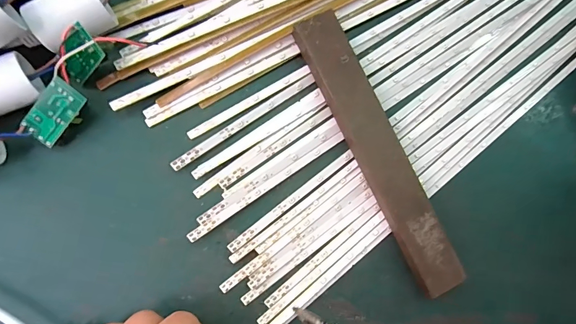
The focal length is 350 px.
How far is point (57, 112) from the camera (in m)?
0.21
